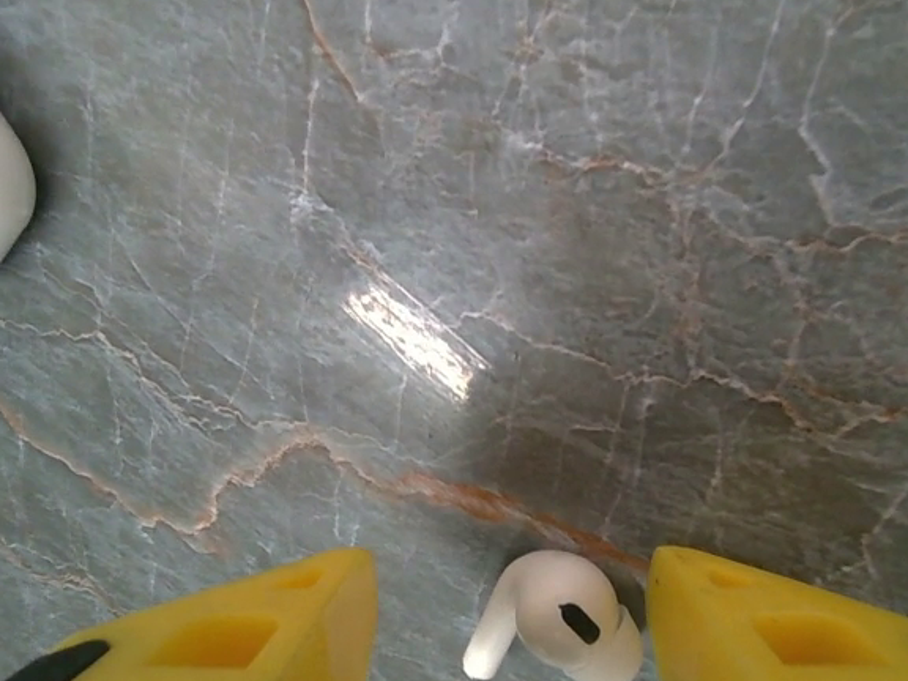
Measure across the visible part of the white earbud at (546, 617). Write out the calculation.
True size ~ 2.4 cm
Endpoints: (484, 611), (636, 627)
Size in pixels = sqrt((636 - 484)**2 + (627 - 611)**2) = 153 px
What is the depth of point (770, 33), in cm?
7.1
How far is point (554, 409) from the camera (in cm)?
9.2
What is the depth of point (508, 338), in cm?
9.2
